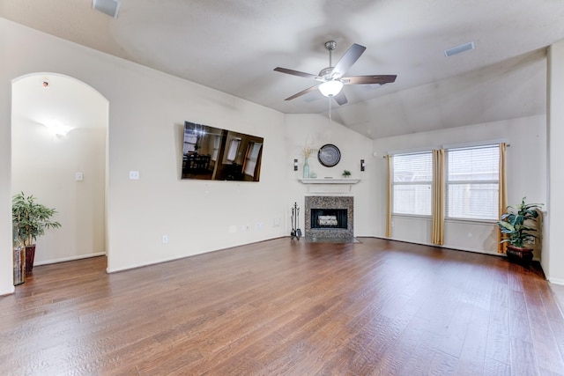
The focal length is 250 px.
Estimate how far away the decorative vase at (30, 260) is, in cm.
336.1
